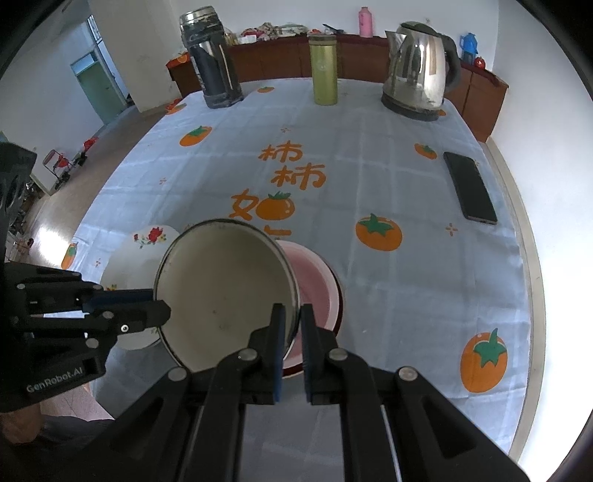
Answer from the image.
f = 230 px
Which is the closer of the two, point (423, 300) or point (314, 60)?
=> point (423, 300)
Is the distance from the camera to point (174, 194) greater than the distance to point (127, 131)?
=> no
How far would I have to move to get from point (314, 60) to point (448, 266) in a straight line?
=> 49.1 centimeters
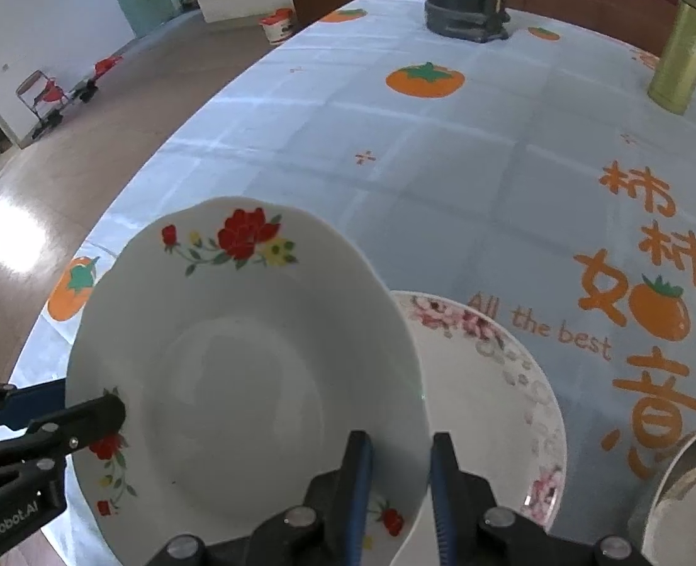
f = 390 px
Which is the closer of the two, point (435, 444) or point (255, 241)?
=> point (435, 444)
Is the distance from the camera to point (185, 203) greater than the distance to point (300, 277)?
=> yes
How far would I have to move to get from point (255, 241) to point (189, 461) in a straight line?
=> 10.3 centimeters
